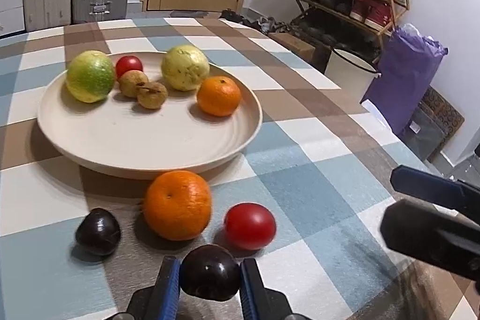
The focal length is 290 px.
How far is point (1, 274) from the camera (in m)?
0.134
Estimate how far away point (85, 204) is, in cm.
18.0
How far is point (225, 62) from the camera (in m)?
0.376
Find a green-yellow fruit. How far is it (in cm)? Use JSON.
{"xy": [90, 73], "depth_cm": 22.1}
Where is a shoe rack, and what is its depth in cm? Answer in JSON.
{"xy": [401, 3], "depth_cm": 101.6}
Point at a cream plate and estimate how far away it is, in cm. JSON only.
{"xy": [114, 137], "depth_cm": 22.5}
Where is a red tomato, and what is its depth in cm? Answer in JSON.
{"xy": [250, 226], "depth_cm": 16.4}
